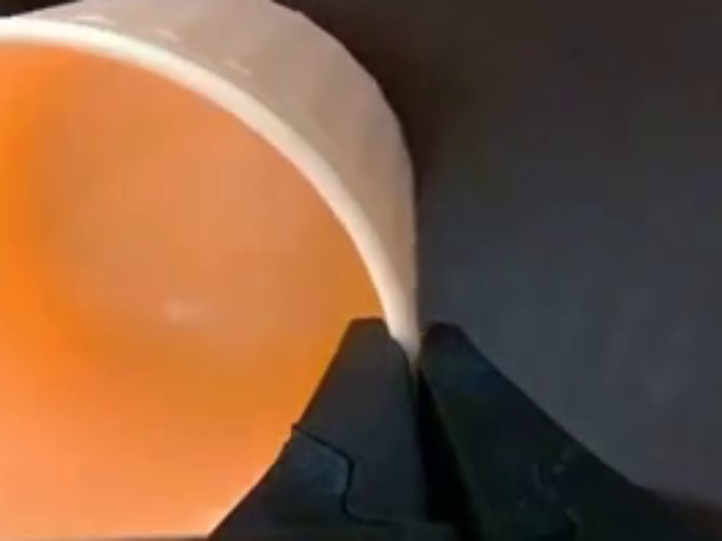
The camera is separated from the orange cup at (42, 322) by 6.4 in.
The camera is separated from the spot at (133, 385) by 6.6 in.
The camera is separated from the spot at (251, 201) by 6.8 in.
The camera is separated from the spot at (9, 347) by 6.1 in.
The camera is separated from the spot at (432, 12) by 6.7 in.
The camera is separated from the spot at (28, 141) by 6.0 in.
